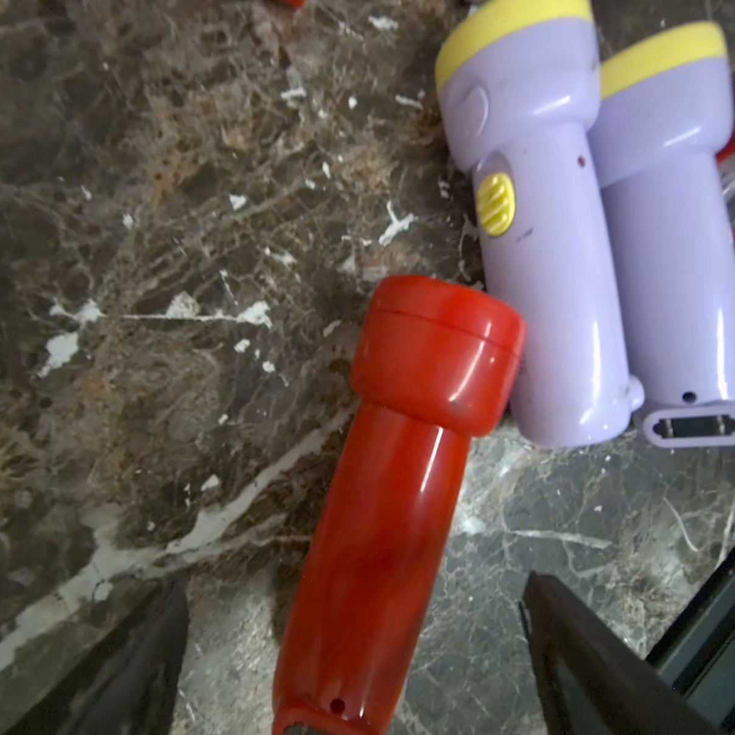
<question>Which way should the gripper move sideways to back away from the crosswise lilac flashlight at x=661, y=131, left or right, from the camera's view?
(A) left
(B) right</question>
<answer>(A) left</answer>
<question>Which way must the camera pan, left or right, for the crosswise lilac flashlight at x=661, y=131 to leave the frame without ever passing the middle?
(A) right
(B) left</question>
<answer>(B) left</answer>
